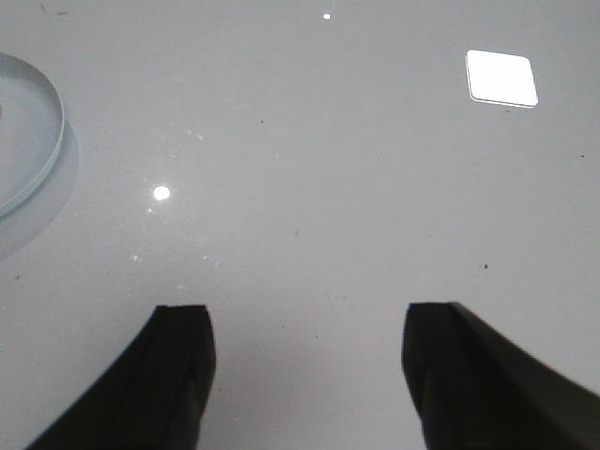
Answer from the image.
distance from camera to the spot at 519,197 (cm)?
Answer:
40.0 centimeters
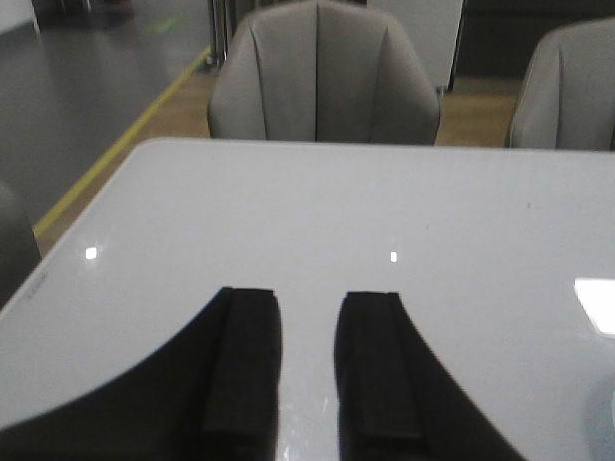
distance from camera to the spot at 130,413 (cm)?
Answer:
7.0 centimeters
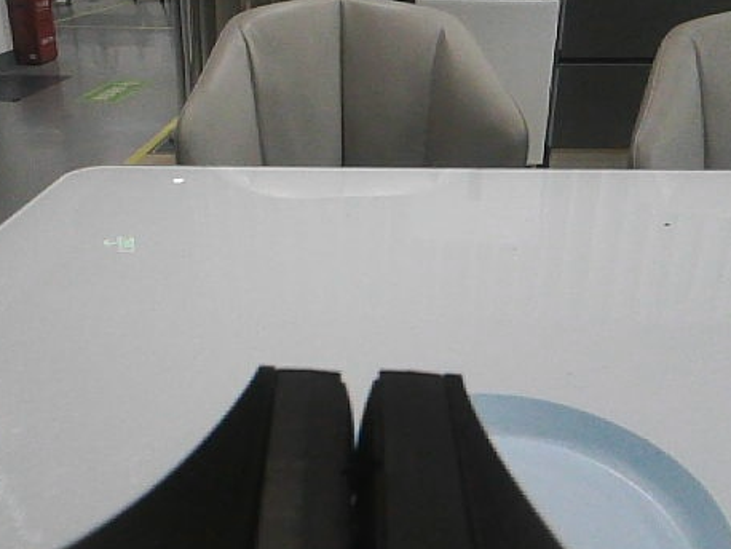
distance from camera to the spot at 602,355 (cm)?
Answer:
51.3 centimeters
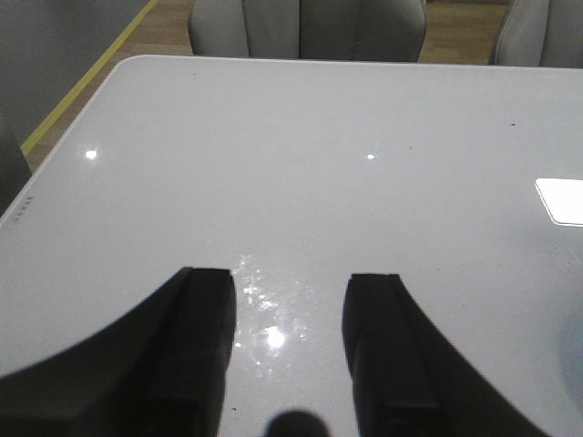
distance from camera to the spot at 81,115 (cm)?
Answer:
65.2 centimeters
